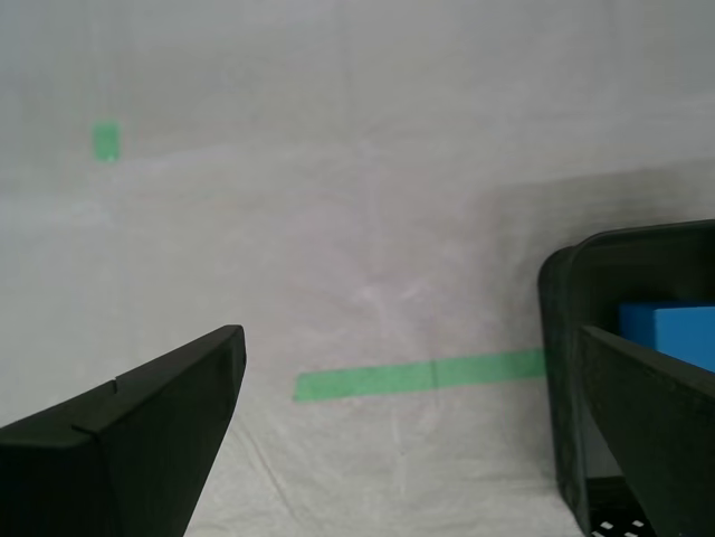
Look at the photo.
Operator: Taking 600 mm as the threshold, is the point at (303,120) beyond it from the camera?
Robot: No
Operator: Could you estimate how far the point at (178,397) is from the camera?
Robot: Around 76 mm
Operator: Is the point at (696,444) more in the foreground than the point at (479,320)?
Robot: Yes
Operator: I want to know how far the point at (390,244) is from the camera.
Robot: Around 294 mm
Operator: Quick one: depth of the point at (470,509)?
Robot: Around 295 mm
